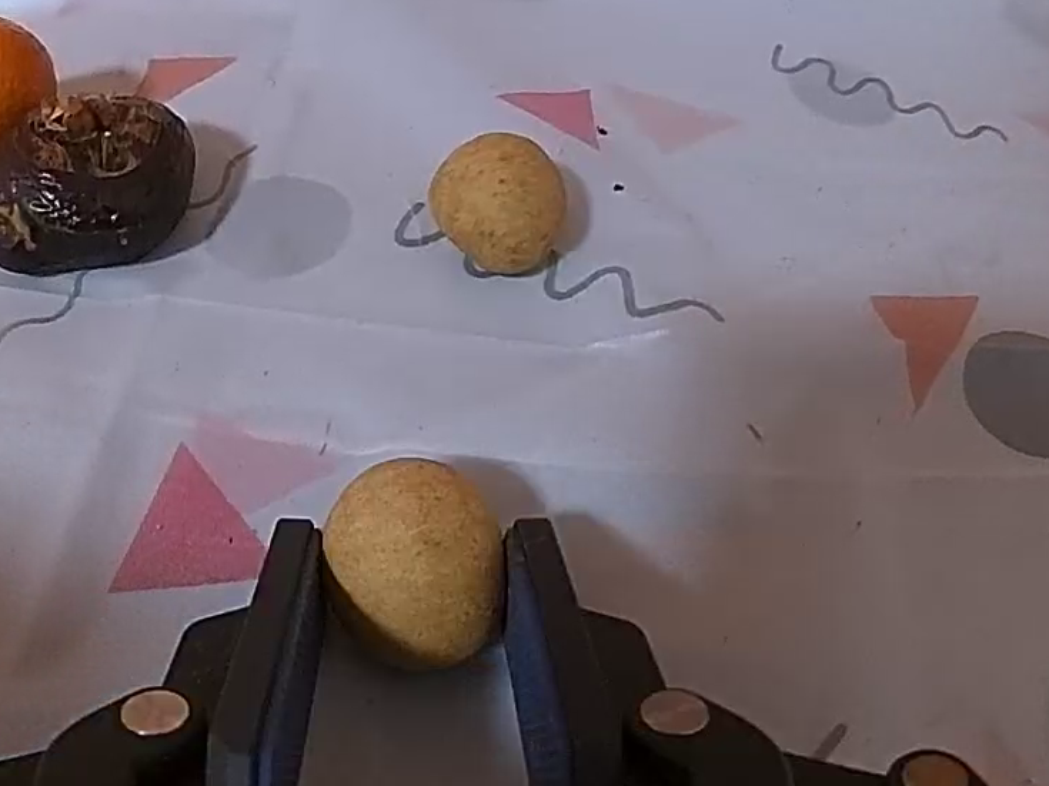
Query: Tell me the width of the small tan ball-shaped fruit at pixel [410, 535] in the real world. Give it in cm.
Result: Best guess: 2.3 cm.
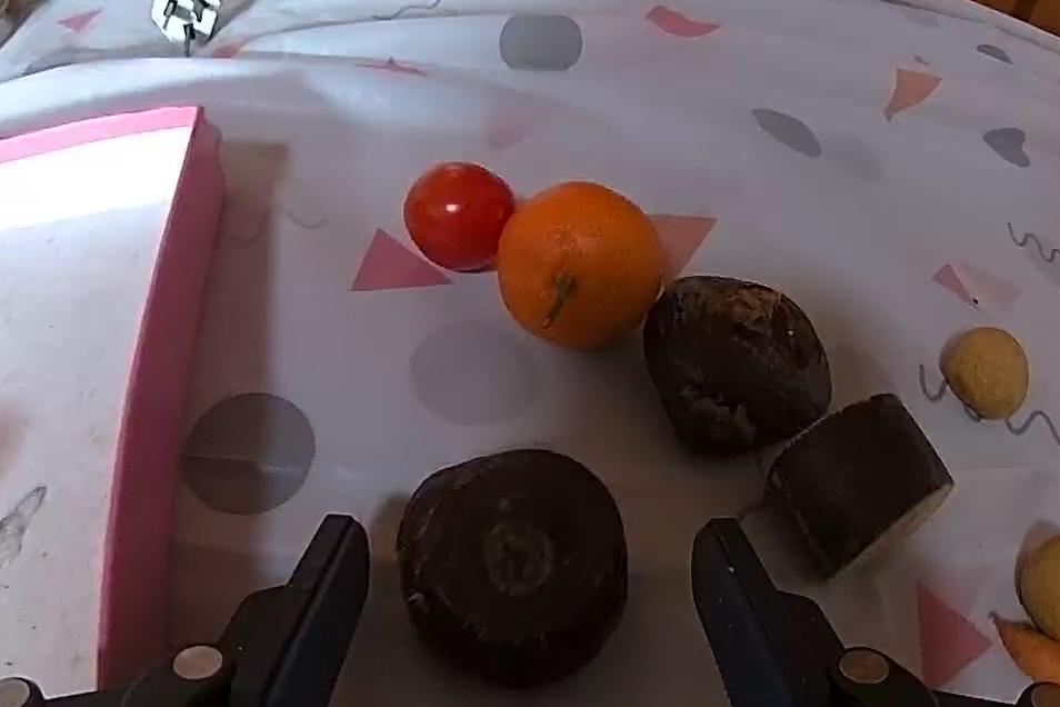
Query: Tell me the width of the orange at pixel [579, 258] in the real world. Give it in cm.
Result: Best guess: 3.8 cm.
